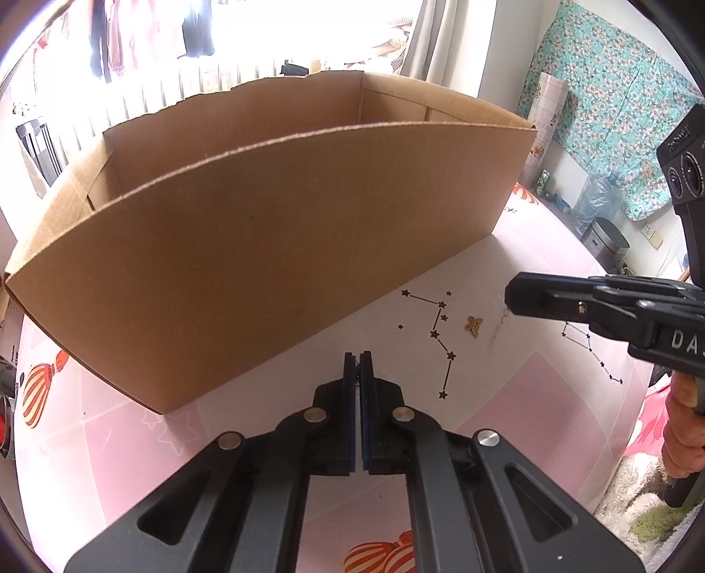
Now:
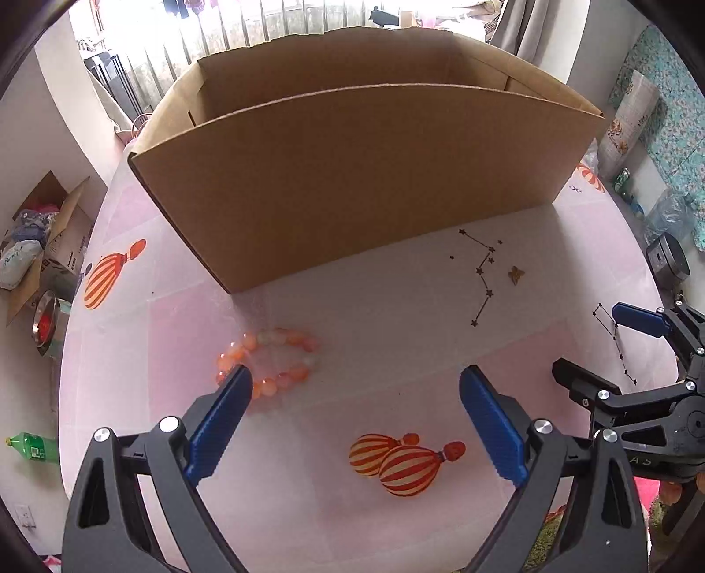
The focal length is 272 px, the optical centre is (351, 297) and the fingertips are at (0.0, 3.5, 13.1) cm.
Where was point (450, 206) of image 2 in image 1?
[388, 266]
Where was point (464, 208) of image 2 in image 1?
[404, 265]
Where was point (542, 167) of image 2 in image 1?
[480, 197]
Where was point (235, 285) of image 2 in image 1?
[164, 405]
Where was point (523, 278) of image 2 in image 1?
[483, 326]
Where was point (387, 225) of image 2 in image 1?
[321, 308]
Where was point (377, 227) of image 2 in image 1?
[310, 313]
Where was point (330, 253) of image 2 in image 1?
[262, 352]
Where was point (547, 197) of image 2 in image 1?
[488, 227]
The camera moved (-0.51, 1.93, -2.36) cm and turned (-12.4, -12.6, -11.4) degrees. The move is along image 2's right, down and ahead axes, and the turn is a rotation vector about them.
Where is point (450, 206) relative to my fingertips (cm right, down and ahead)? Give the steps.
Match in image 1: (388, 266)
Lens distortion: too large to triangulate
Depth by eye: about 15.8 cm
Right of the camera: about 6.2 cm
Down from the camera: about -5.8 cm
Offset = (right, down, depth) - fingertips = (6.2, -5.8, 15.8) - (0.0, 3.5, 13.1) = (6.2, -9.3, 2.7) cm
Between the fingers? no
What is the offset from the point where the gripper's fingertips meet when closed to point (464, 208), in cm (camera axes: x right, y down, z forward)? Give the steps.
Match in image 1: (404, 265)
Lens distortion: too large to triangulate
Depth by eye: about 16.6 cm
Right of the camera: about 7.6 cm
Down from the camera: about -6.0 cm
Offset = (right, down, depth) - fingertips = (7.6, -6.0, 16.6) - (0.0, 3.5, 13.1) = (7.6, -9.5, 3.5) cm
Between the fingers? no
